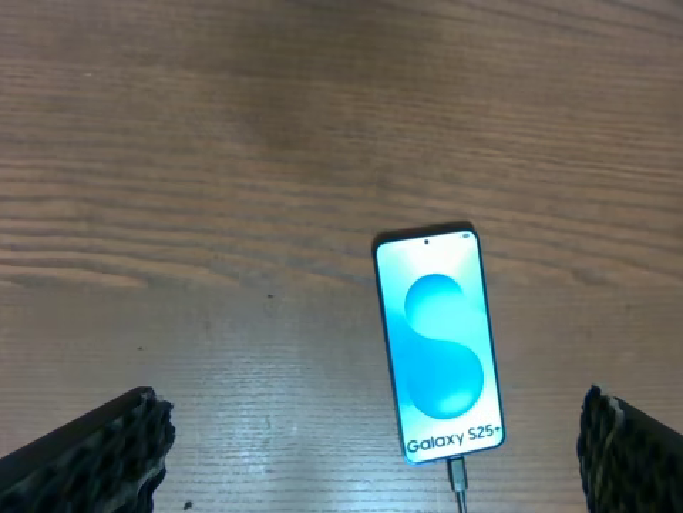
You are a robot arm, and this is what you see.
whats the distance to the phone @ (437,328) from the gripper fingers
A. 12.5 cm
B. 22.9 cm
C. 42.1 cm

B

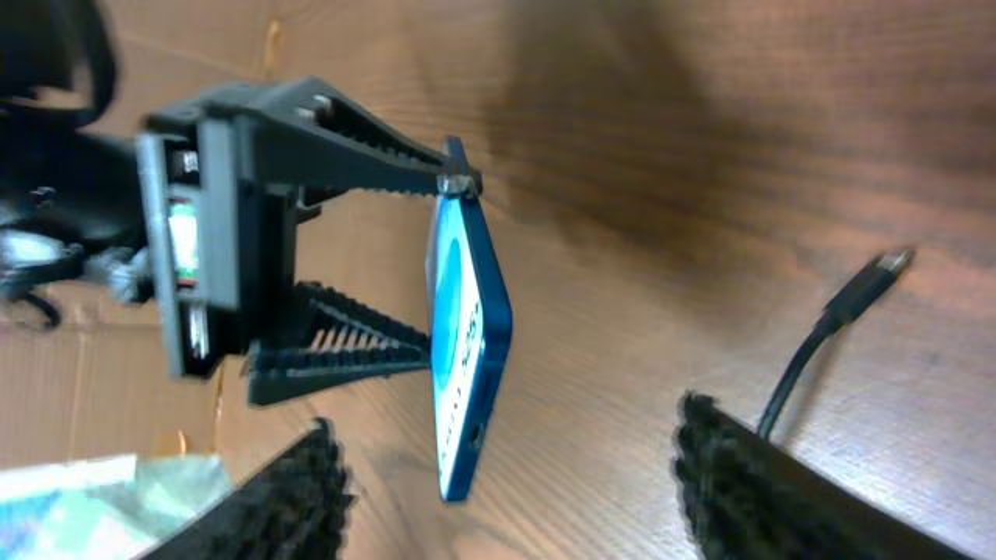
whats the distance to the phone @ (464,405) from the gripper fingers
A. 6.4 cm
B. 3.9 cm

B

